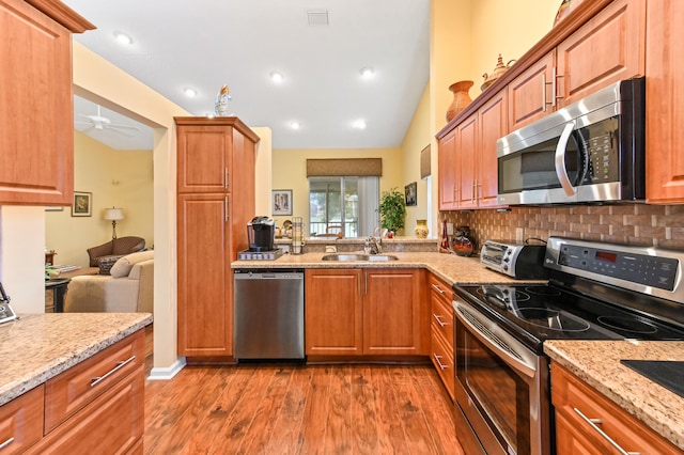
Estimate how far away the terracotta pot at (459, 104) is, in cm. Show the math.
Edges: (456, 82), (451, 120)
Real size: about 34.8 cm
Apparent size = sqrt((456 - 451)^2 + (120 - 82)^2) = 38 px
Focal length: about 310 px
Distance = focal length * real size / apparent size = 310 * 34.8 / 38 = 283.9 cm
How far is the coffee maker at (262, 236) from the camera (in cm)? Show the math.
Edges: (261, 215), (261, 251)
Real size: about 33.7 cm
Apparent size = 251 - 215 = 36 px
Distance = focal length * real size / apparent size = 310 * 33.7 / 36 = 290.2 cm
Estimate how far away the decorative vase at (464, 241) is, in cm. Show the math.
Edges: (463, 226), (463, 256)
Real size: about 28.0 cm
Apparent size = 256 - 226 = 30 px
Distance = focal length * real size / apparent size = 310 * 28.0 / 30 = 289.3 cm
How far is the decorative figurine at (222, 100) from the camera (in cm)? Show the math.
Edges: (226, 85), (219, 116)
Real size: about 29.9 cm
Apparent size = sqrt((226 - 219)^2 + (116 - 85)^2) = 32 px
Distance = focal length * real size / apparent size = 310 * 29.9 / 32 = 289.7 cm
